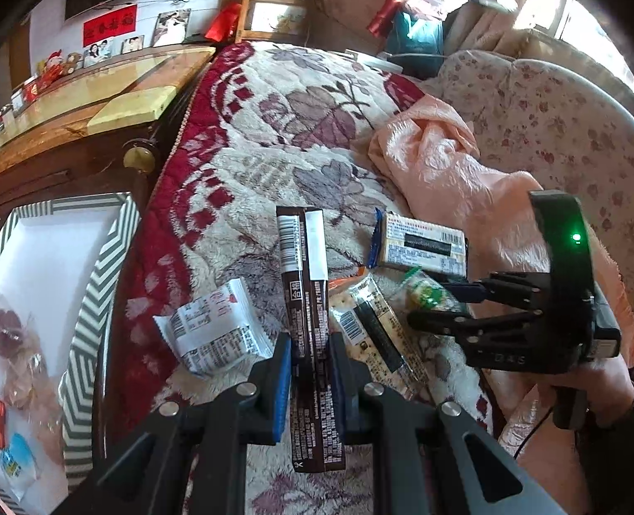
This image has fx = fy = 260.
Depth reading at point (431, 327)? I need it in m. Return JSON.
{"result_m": 0.178}

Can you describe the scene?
A black gripper holds a long, narrow dark package above a patterned red and cream fabric, with several other wrapped packages lying around it. A white box with a grey zigzag rim sits on the left, and a hand with another black device is on the right. Behind them are a wooden surface with small pictures and a floral cushioned seat.

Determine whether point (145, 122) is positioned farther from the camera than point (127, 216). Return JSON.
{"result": true}

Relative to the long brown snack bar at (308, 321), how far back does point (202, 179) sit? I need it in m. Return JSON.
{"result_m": 0.163}

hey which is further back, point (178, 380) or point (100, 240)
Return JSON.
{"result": "point (100, 240)"}

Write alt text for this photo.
A black gripper grasps a slim dark package over a floral cloth scattered with wrapped items.

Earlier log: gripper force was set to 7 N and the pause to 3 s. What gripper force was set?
7 N

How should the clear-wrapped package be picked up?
Grip it gently by its sides so the contents aren't crushed.

